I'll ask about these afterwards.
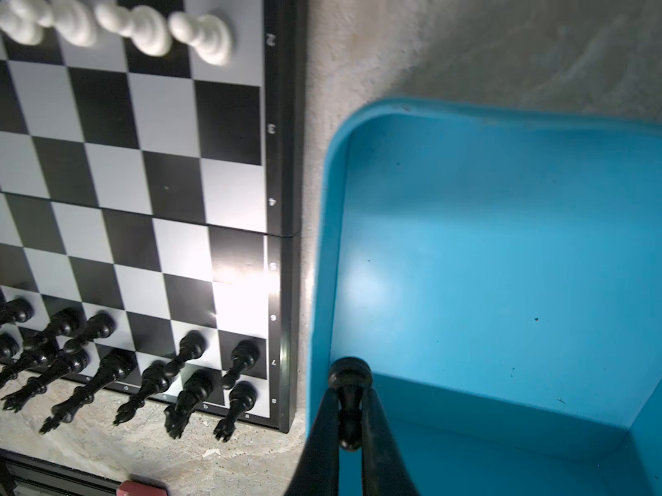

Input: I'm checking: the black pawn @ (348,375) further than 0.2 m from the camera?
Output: Nope.
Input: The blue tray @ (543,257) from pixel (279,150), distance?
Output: My estimate is 0.138 m.
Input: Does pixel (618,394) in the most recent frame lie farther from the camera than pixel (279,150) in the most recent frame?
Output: Yep.
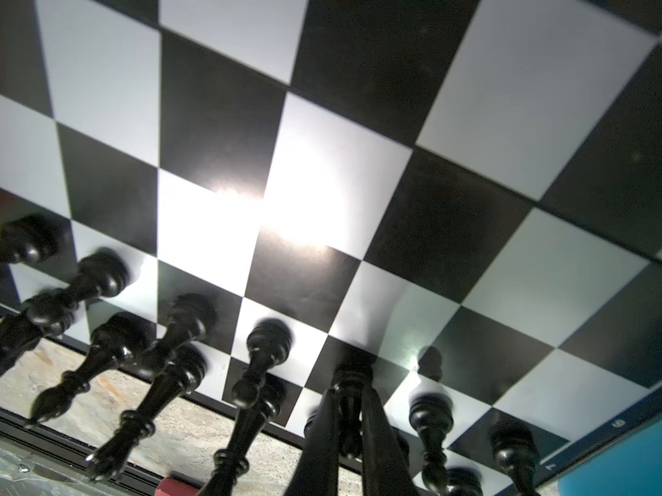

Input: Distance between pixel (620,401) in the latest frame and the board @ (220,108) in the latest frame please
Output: Around 0.143 m, point to point.
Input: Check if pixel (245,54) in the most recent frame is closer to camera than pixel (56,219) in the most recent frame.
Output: Yep.
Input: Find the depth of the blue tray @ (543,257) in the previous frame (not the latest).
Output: 0.134 m, roughly.
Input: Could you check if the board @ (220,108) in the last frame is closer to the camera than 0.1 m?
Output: Yep.
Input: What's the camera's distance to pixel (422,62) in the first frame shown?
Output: 0.118 m from the camera.
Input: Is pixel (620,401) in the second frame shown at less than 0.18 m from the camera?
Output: Yep.
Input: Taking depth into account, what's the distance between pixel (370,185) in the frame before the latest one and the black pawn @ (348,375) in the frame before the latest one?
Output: About 0.083 m.
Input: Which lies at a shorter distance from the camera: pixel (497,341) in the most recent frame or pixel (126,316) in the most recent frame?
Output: Pixel (497,341) in the most recent frame sits closer.
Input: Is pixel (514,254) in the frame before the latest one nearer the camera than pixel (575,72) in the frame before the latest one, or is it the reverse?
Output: Pixel (575,72) in the frame before the latest one is closer to the camera.
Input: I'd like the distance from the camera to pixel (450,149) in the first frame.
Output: Roughly 0.125 m.
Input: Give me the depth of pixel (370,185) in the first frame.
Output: Roughly 0.139 m from the viewpoint.
